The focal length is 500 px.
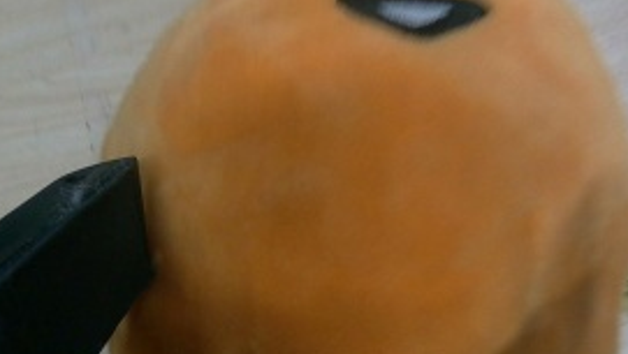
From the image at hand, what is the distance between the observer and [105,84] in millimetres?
217

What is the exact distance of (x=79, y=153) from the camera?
0.206 m

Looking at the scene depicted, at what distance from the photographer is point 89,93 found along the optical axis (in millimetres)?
216

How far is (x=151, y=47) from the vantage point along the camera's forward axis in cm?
22.1

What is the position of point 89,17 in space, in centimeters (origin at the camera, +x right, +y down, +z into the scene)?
(-10.2, -7.3, 23.1)

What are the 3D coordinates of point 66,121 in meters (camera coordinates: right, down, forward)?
(-0.102, -0.023, 0.212)

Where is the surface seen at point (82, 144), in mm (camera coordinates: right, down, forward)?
(-93, -13, 207)

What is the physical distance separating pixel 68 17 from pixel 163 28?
0.155ft

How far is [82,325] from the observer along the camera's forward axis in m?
0.071

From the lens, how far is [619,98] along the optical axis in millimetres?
182

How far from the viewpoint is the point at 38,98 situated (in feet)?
0.717

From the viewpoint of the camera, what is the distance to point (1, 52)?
0.231 metres

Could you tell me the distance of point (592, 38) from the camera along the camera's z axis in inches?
7.63
